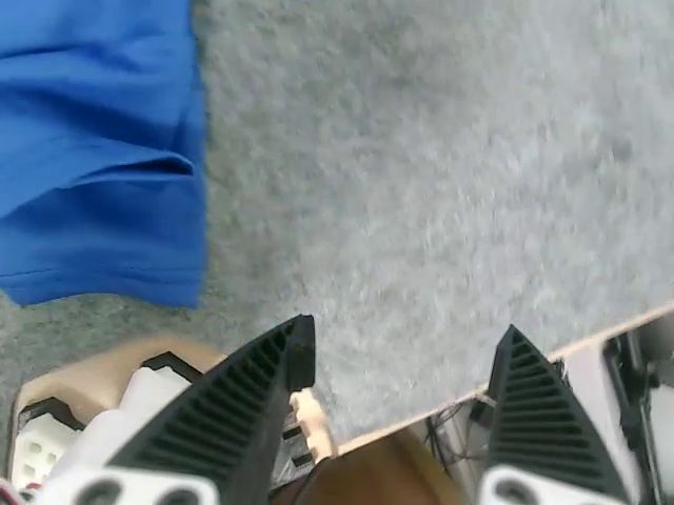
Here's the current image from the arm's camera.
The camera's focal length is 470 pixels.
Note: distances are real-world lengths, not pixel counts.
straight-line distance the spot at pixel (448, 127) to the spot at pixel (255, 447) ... 19.5 cm.
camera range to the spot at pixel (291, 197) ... 22.9 cm.
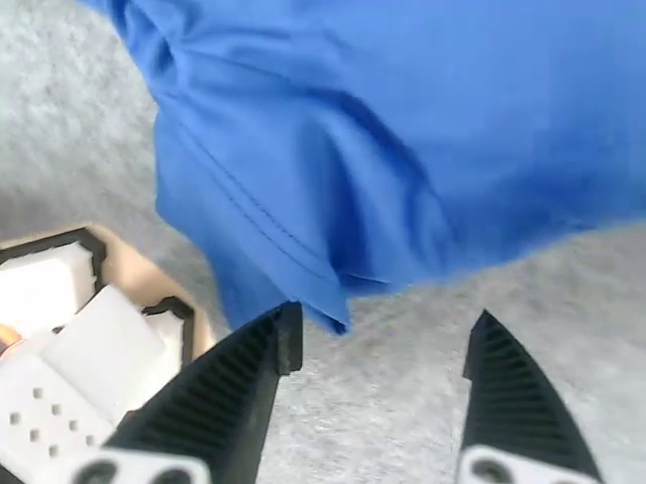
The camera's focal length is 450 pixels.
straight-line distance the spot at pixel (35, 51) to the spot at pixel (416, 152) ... 15.5 cm.
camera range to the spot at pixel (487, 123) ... 16.4 cm.
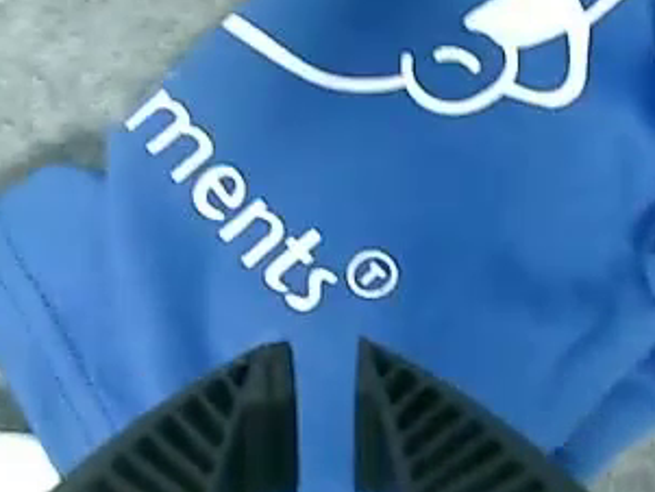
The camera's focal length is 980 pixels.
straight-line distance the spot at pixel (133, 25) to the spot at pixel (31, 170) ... 4.8 cm.
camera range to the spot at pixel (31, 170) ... 26.6 cm.
